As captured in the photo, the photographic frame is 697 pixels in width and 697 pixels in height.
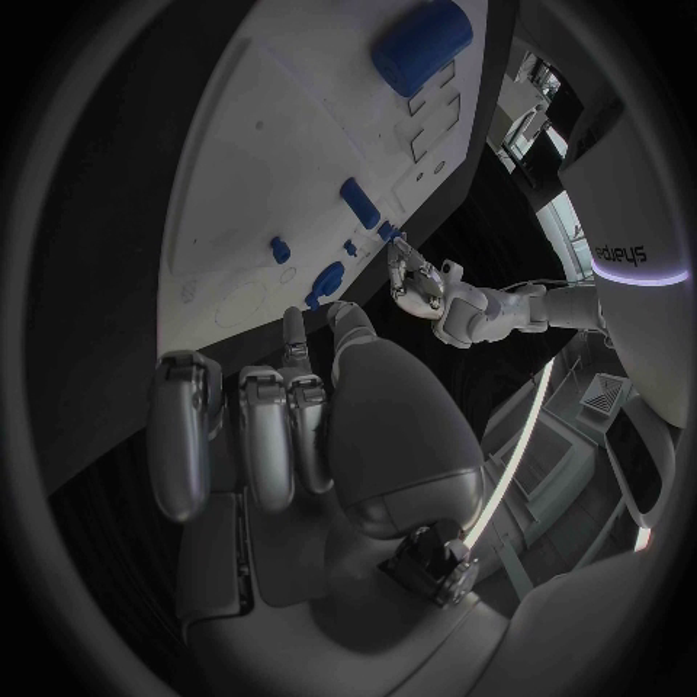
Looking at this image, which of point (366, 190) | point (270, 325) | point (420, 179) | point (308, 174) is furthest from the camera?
point (270, 325)

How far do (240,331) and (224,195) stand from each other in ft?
0.552

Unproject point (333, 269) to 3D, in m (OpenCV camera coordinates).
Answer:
(-0.015, -0.092, 0.279)

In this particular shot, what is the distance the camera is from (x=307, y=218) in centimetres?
14.3

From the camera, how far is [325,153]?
103mm

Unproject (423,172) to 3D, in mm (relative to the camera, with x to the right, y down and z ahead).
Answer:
(110, -193, 215)

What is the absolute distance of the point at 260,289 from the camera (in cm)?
19.5

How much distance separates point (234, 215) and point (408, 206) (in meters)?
0.298

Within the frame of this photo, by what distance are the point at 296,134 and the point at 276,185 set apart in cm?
2.8

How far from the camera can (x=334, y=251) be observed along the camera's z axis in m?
0.254

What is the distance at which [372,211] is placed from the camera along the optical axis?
0.138 metres

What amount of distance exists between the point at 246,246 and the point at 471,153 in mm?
445

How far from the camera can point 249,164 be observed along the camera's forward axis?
0.249 feet

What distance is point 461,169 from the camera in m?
0.311

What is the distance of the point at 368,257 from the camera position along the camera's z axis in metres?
0.374

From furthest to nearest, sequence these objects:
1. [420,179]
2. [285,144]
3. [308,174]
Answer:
[420,179]
[308,174]
[285,144]

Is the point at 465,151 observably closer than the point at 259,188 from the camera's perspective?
No

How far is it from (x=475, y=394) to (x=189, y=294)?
160.6cm

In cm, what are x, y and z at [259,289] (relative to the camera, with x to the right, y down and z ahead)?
(-8.9, -4.9, 19.3)

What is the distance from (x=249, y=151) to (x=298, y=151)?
31 millimetres

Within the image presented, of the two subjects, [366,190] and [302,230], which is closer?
[302,230]

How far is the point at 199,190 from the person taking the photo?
0.066 metres
